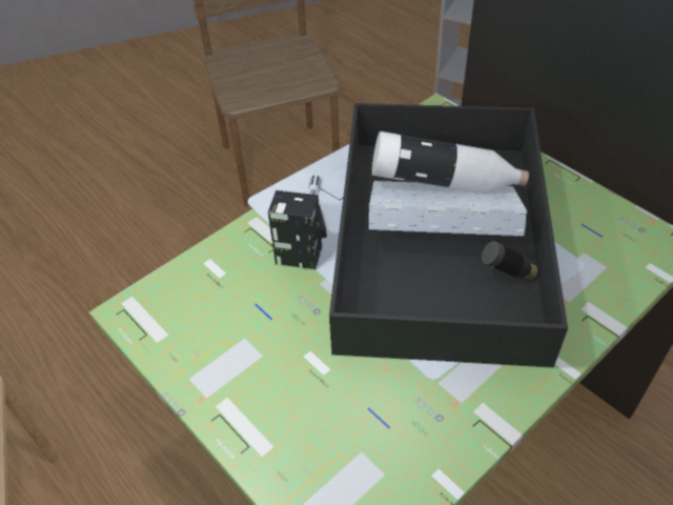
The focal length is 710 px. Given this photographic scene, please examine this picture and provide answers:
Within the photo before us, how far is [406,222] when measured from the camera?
4.485 feet

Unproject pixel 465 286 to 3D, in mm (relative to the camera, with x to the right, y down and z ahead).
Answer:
(253, 67, 1391)

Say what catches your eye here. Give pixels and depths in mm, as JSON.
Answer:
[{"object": "bottle", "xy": [508, 261], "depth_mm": 1339}, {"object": "box", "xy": [296, 228], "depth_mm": 1355}]

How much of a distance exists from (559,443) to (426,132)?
1.067m

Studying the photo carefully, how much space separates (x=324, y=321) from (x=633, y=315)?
1.919 ft

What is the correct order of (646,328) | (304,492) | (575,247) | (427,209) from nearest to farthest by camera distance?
(304,492), (427,209), (575,247), (646,328)

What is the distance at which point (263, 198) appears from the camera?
1.581 m

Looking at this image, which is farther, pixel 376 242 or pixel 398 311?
pixel 376 242

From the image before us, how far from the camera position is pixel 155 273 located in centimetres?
144.6

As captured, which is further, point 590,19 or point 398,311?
point 590,19

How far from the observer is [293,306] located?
1.377m

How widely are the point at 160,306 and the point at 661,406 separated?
160.0 centimetres

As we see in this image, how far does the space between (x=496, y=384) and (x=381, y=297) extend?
0.911 feet

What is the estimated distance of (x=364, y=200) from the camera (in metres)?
1.562

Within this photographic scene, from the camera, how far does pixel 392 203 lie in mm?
1370

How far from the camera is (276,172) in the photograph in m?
2.947

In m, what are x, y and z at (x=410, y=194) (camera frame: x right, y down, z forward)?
(0.151, -0.119, 1.439)

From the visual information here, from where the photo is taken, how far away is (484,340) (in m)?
1.222
